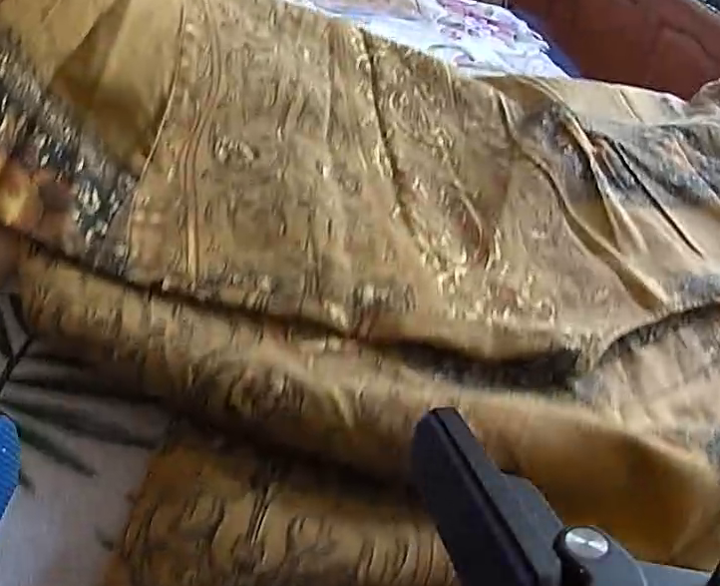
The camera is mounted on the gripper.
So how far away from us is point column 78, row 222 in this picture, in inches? approx. 6.8 inches
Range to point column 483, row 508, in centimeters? approx. 8.8 centimeters
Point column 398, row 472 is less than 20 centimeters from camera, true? yes
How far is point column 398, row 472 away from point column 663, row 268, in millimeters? approx. 206 millimeters
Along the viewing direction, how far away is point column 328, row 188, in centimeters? approx. 23.2 centimeters
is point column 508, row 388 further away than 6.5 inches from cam yes
